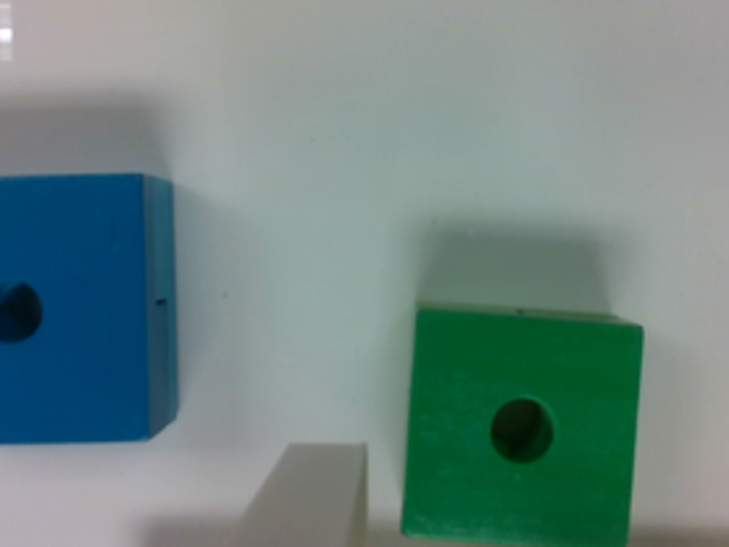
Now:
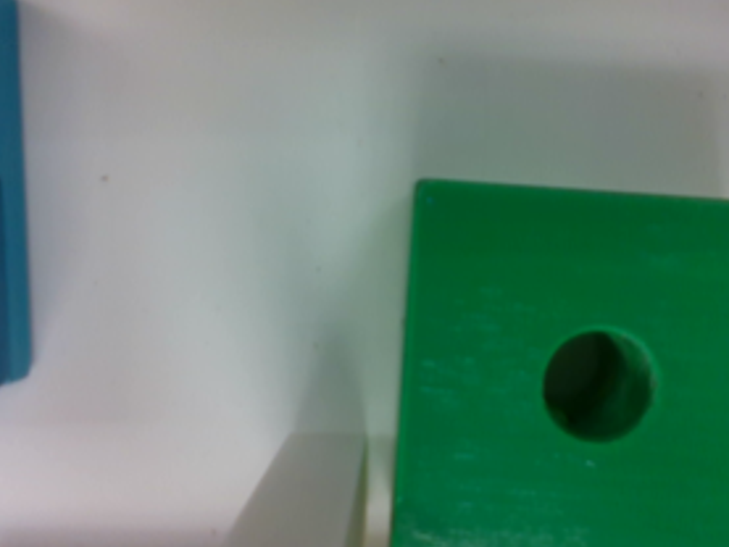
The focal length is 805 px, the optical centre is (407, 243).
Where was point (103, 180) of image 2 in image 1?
[224, 296]
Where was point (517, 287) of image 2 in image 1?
[475, 373]
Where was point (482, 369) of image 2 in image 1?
[455, 420]
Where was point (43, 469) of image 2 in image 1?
[182, 478]
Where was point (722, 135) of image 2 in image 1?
[611, 269]
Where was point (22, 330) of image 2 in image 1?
[174, 390]
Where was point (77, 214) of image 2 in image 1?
[207, 317]
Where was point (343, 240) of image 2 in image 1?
[372, 334]
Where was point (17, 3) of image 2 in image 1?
[173, 186]
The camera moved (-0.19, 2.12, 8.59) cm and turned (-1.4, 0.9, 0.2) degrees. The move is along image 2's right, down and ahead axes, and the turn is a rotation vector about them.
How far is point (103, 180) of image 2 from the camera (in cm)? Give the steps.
Match in image 1: (224, 296)
Lens distortion: small
Corrected for the turn = (224, 296) rotated by (1.4, -0.9, -0.2) degrees = (211, 277)
Disparity in x = 211 - 103 = 108 px
Pixels from centre = 211 - 407 = -196 px
Depth = (focal length · move right - pixels from centre · move ahead) / disparity = (805 · (-0.19) - (-196) · 8.59) / 108 = (-152.95 - (-1683.64)) / 108 = 1530.69 / 108 = 14.2 cm
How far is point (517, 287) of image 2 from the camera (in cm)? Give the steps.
Match in image 1: (475, 373)
Lens distortion: small
Corrected for the turn = (475, 373) rotated by (1.4, -0.9, -0.2) degrees = (462, 353)
Disparity in y = 353 - 287 = 66 px
Pixels from centre = 353 - 243 = 110 px
Depth = (focal length · move down - pixels from centre · move ahead) / disparity = (805 · 2.12 - 110 · 8.59) / 66 = (1706.6 - 944.9) / 66 = 761.7 / 66 = 11.5 cm
